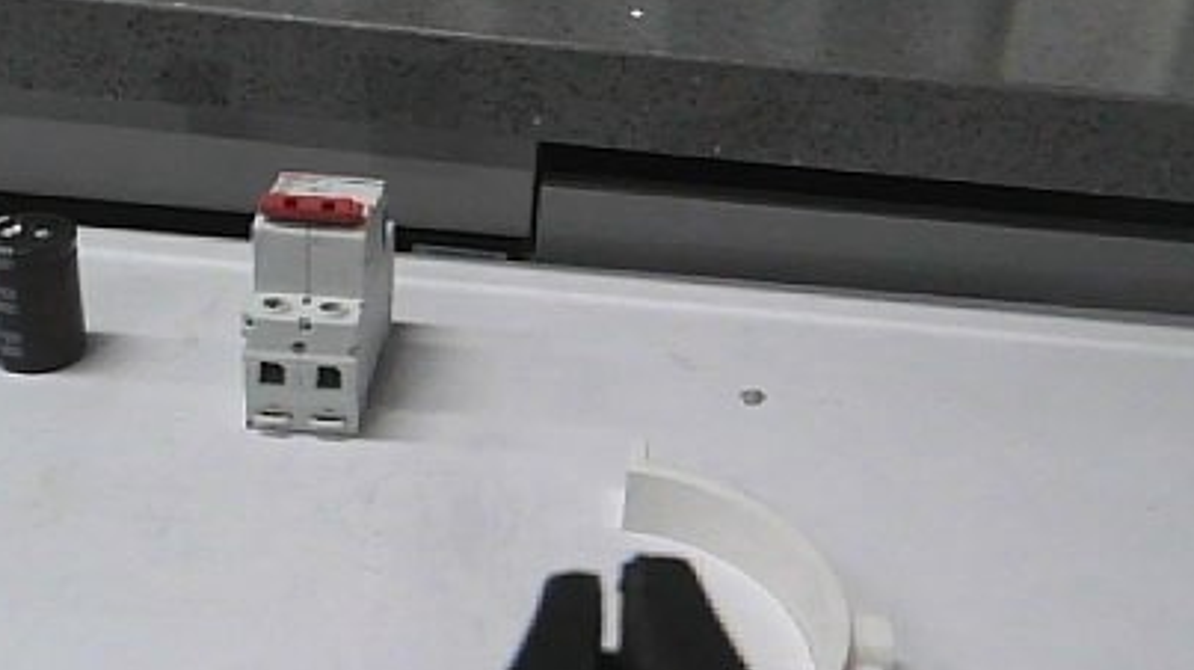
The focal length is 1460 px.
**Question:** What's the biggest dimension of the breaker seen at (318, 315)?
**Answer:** Tip to tip, the breaker seen at (318, 315) measures about 0.083 m.

